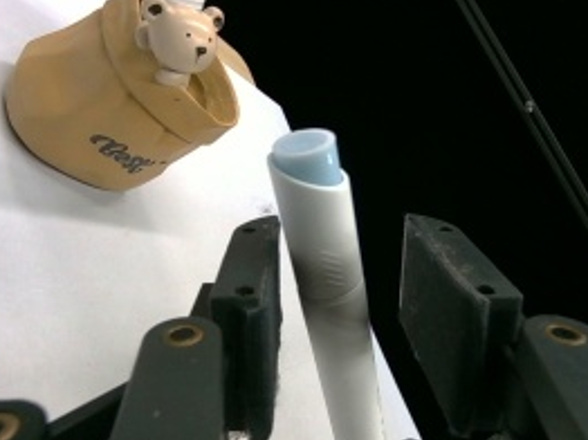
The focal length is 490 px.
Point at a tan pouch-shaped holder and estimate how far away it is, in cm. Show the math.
Location: (108, 124)
Edges: (74, 25), (163, 170)
Size in pixels = √((163 − 74)² + (170 − 25)²) = 170 px
Actual size ≈ 7.6 cm
Depth = focal length × actual size / size in pixels = 490 × 7.6 / 170 = 21.9 cm
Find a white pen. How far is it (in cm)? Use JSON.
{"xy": [308, 173], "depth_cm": 7.8}
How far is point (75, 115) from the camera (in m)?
0.21
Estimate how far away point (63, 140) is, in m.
0.21
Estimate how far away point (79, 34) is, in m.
0.21
